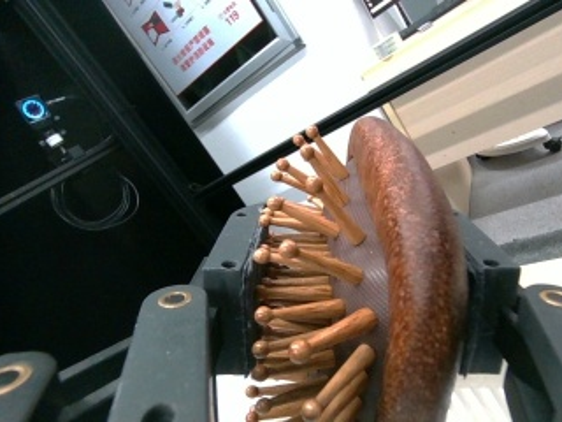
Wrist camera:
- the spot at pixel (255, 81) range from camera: 1.363 m.
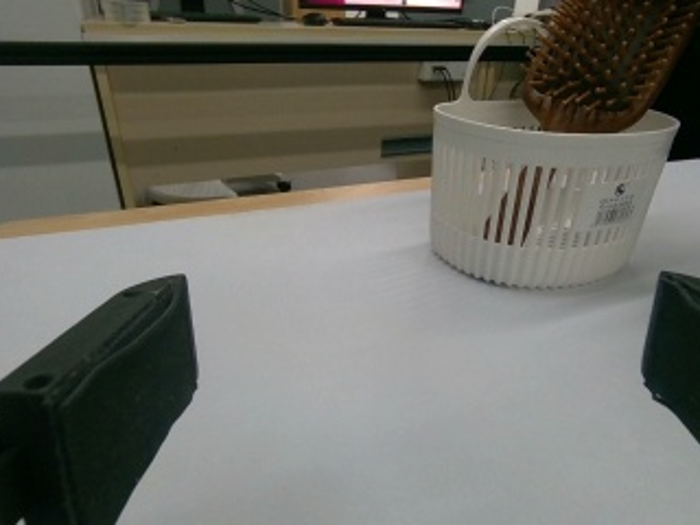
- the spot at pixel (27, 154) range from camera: 1.191 m.
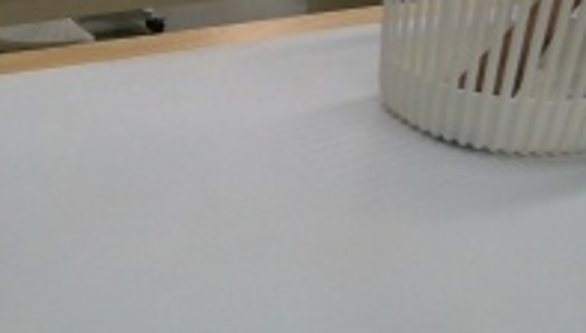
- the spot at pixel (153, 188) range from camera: 0.281 m.
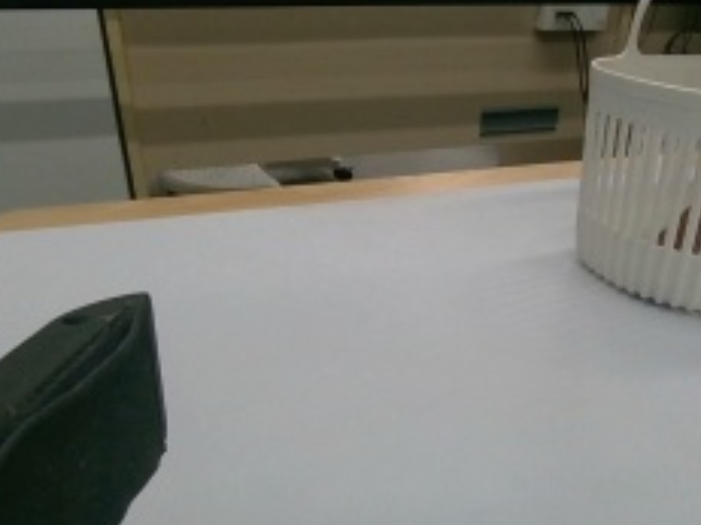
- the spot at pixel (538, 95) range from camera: 1.579 m.
